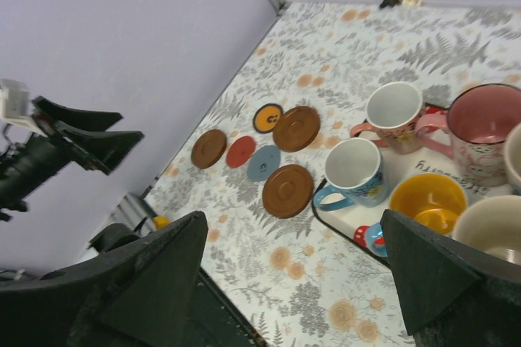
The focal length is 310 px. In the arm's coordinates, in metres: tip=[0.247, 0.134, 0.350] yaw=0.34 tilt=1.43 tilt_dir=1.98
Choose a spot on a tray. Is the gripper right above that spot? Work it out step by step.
Tray: pixel (426, 160)
Spot straight below the gripper: (423, 308)
Error right in the picture: about 0.048 m
Error up in the picture: about 0.214 m
Picture right, in the arm's axes = (cos(yaw), sin(yaw)) = (cos(0.34), sin(0.34)) = (0.943, 0.333)
Picture up, in the arm's axes = (-sin(yaw), cos(yaw)) = (-0.333, 0.943)
Move = error right * picture right + error up * picture up = 0.048 * (0.943, 0.333) + 0.214 * (-0.333, 0.943) = (-0.026, 0.218) m
Target = tip + move = (0.247, 0.134) + (-0.026, 0.218) = (0.221, 0.352) m
Length of the move = sqrt((-0.026)^2 + 0.218^2) = 0.220 m
Lined up (within 0.02 m)? 0.220 >= 0.02, so no
